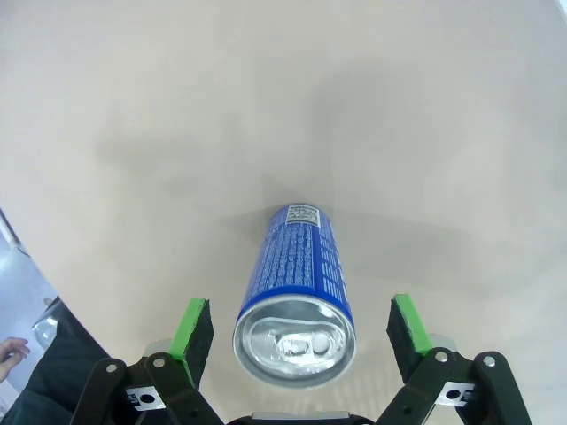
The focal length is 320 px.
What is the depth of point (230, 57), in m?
0.21
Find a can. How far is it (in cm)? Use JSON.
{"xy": [300, 293], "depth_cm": 12.3}
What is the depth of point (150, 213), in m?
0.25
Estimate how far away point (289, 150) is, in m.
0.23
